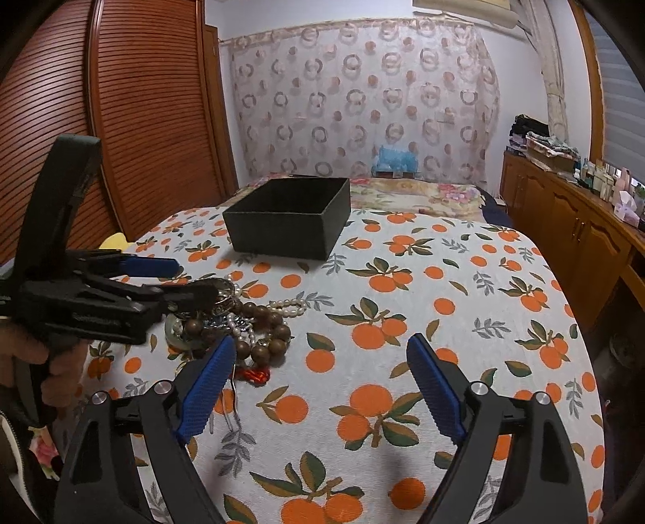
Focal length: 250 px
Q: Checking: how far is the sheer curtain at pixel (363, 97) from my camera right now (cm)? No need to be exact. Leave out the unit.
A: 164
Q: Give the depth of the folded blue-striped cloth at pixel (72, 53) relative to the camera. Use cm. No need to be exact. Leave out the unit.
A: not in this picture
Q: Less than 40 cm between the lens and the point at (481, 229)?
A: yes
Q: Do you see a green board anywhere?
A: no
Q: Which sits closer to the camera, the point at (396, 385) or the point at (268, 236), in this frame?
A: point at (396, 385)
